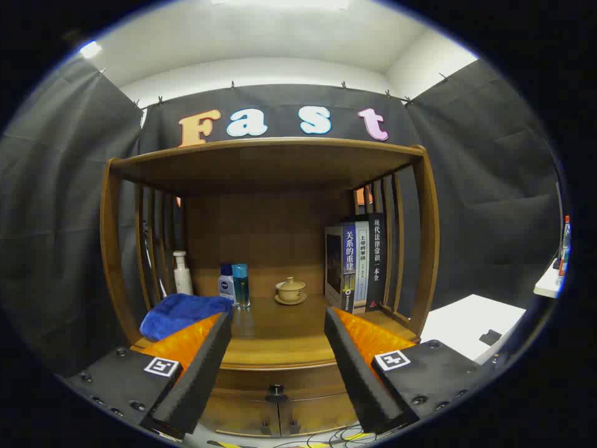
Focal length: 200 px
Guess how far the wooden cabinet at <270, 249> is from the lens. [inches] -> Approx. 24.7 inches.
Point to the white pump bottle, then give the depth in inches. -> <181, 274>, 18.4 inches
Locate a saucer and estimate the distance from the camera (inches). -> <298, 302>, 20.9 inches
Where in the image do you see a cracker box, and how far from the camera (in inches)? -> No cracker box in this image.
Tell me how far into the scene the point at <388, 231> sits, measured from the camera. [inches] -> Approx. 17.6 inches.
